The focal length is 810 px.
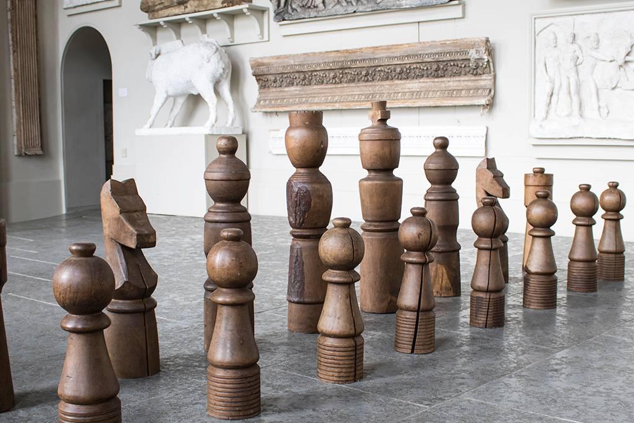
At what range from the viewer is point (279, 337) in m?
2.86

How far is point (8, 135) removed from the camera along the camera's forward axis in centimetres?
1039

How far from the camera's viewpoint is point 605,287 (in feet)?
12.5

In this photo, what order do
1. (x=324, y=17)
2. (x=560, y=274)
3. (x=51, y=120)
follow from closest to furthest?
(x=560, y=274), (x=324, y=17), (x=51, y=120)

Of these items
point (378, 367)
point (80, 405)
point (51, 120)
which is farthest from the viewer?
point (51, 120)

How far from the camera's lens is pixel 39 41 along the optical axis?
10683mm

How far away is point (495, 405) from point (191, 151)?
271 inches

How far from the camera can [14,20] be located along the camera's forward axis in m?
10.3

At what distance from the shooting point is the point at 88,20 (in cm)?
1050

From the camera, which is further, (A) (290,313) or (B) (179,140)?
(B) (179,140)

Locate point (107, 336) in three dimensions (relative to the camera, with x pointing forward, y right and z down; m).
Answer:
(2.37, -0.61, 0.37)

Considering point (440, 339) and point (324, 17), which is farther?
point (324, 17)

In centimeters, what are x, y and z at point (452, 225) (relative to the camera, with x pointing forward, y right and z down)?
(345, 58, 6)

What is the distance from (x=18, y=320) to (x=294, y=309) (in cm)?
116

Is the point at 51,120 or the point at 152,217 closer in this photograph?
the point at 152,217

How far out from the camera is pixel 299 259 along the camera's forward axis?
286 cm

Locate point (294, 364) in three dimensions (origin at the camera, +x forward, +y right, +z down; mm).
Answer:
(2494, -70, 474)

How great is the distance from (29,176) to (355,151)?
486 cm

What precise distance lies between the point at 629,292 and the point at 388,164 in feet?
4.69

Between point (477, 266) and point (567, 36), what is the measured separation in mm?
4088

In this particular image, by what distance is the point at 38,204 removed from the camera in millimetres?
10625

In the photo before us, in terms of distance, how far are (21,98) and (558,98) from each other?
6868 millimetres

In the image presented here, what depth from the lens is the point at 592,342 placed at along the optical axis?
107 inches
